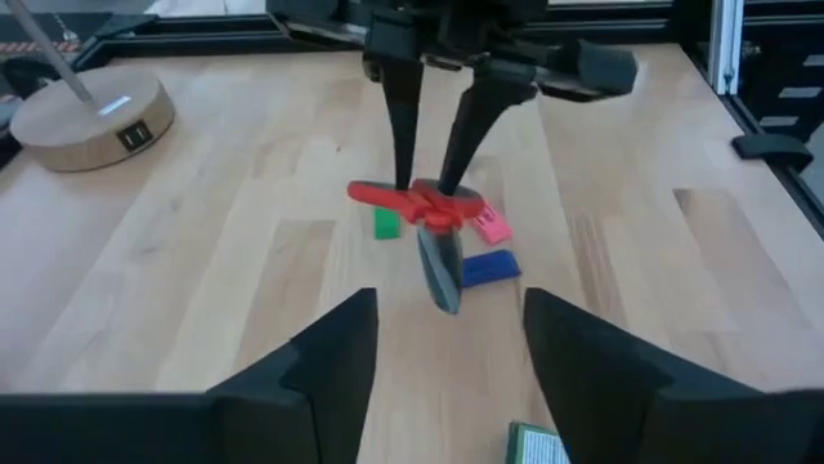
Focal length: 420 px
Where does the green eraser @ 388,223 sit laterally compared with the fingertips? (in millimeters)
left 33 millimetres
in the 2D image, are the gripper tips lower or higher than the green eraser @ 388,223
lower
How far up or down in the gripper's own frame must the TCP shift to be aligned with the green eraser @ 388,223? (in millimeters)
down 49 millimetres
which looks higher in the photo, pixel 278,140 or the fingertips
pixel 278,140
